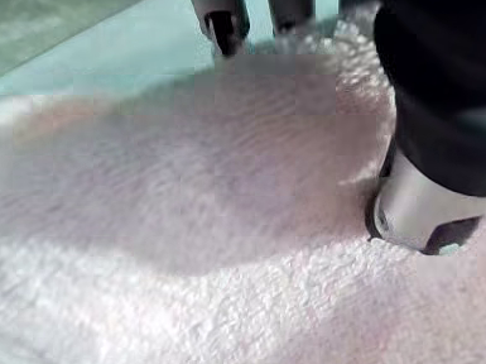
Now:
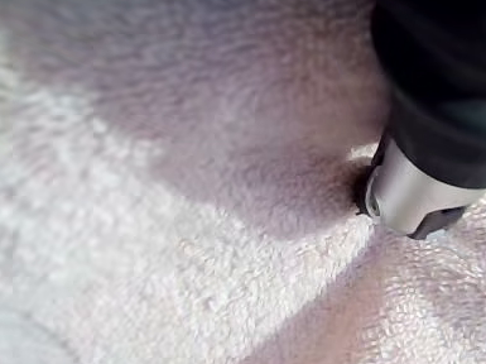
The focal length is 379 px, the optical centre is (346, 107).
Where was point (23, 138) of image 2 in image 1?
out of view
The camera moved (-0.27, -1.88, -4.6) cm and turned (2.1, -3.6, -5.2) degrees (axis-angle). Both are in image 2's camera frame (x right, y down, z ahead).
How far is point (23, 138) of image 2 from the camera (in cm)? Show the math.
Match in image 1: out of view, so can't triangulate
Depth by eye ~ 9.2 cm
